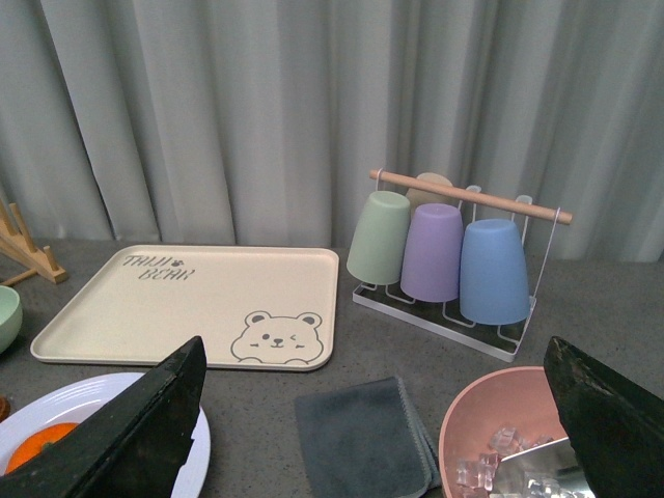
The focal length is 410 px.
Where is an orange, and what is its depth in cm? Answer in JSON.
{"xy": [24, 451], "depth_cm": 38.0}
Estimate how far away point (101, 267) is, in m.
0.70
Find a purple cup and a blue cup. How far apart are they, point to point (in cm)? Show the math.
Purple cup: at (432, 254), depth ≈ 48.5 cm
Blue cup: at (494, 298), depth ≈ 45.4 cm
Gap in the image plane ≈ 7.8 cm
Depth gap = 48.5 − 45.4 = 3.1 cm
Straight-line distance = √(gap in the image plane² + depth gap²) = √(7.8² + 3.1²) = 8.4 cm
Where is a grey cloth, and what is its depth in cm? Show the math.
Location: (367, 446)
Edges: (304, 458), (426, 432)
Apparent size = √((426 − 304)² + (458 − 432)²) = 125 px
Actual size ≈ 12.1 cm
Distance = focal length × actual size ÷ apparent size = 410 × 12.1 ÷ 125 = 39.7 cm
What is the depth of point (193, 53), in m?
0.58
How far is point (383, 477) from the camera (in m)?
0.37
